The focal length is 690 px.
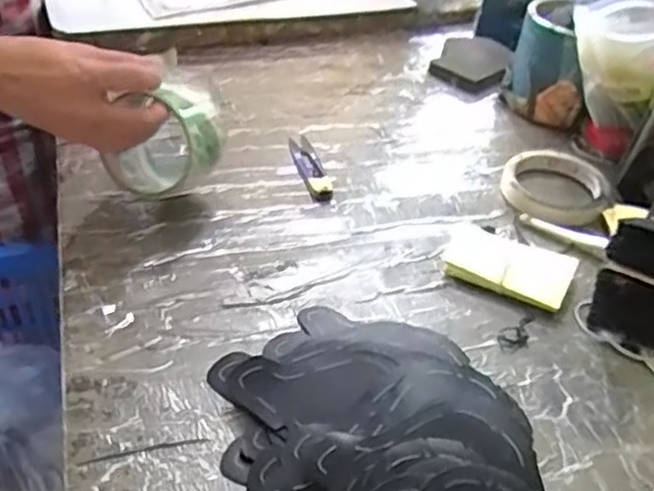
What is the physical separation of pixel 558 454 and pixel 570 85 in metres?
0.399

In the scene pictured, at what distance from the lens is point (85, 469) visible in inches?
15.18

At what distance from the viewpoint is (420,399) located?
389 mm

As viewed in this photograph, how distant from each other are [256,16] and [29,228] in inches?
14.74

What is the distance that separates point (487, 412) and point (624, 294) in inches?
6.35

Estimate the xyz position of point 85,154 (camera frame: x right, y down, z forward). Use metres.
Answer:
(-0.216, -0.081, 0.606)

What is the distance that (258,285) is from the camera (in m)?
0.513

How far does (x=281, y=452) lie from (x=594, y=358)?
0.781 feet

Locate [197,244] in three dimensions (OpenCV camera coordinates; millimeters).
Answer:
(-102, -1, 538)

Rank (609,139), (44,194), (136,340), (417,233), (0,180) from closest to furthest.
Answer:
(136,340)
(417,233)
(609,139)
(0,180)
(44,194)

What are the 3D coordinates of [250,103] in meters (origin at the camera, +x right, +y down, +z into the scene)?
(-0.080, -0.150, 0.719)

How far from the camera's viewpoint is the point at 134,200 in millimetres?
574

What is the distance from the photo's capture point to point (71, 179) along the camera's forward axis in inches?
23.00

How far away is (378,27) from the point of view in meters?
0.874

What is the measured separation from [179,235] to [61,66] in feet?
0.496

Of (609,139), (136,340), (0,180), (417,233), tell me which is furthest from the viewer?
(0,180)

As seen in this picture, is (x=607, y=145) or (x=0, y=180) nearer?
(x=607, y=145)

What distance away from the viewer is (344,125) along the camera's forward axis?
27.51 inches

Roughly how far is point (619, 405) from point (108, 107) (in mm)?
400

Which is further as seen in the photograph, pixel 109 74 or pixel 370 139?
pixel 370 139

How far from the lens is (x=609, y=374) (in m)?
0.482

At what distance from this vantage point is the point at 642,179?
2.057ft
